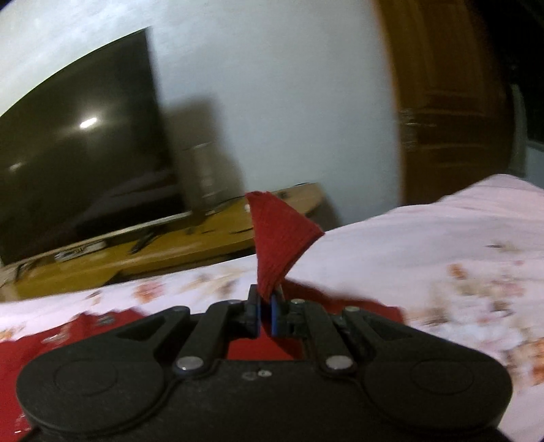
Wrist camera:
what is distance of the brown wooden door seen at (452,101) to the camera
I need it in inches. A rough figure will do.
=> 34 in
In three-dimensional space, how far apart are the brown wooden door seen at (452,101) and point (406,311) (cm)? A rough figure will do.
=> 121 cm
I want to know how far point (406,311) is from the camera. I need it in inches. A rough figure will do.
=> 10 in
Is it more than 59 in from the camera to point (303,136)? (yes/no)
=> no
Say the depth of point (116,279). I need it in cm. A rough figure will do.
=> 68 cm
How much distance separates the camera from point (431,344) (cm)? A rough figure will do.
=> 6 cm
